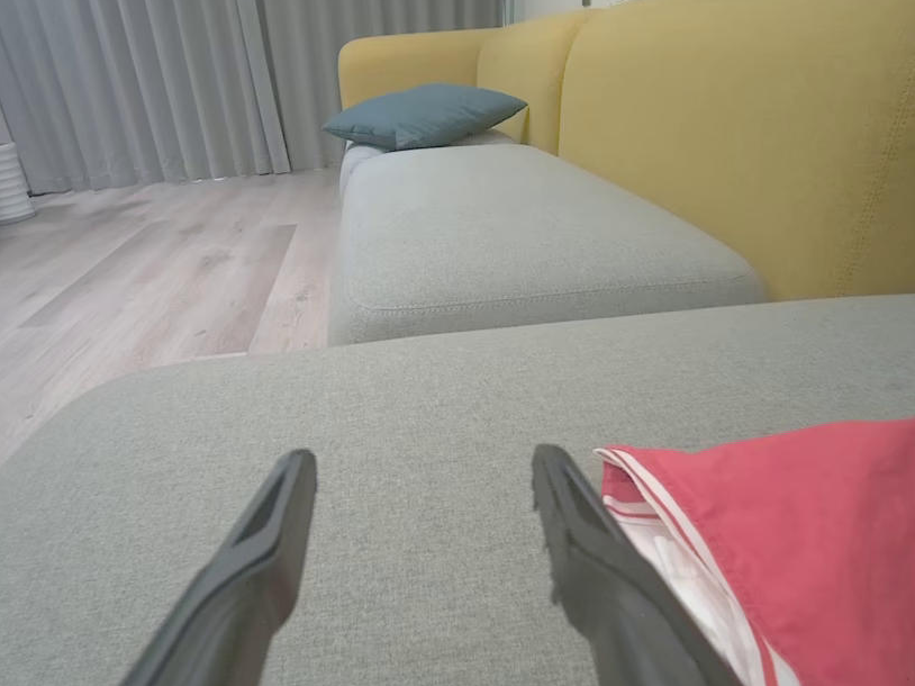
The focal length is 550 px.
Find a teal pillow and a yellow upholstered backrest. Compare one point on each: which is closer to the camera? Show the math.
Teal pillow: at (428, 115), depth ≈ 158.2 cm
Yellow upholstered backrest: at (863, 126), depth ≈ 57.1 cm
Compare the depths: 57.1 < 158.2
Closer: yellow upholstered backrest
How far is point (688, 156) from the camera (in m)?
0.895
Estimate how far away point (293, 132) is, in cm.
340.8
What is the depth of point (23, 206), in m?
2.774
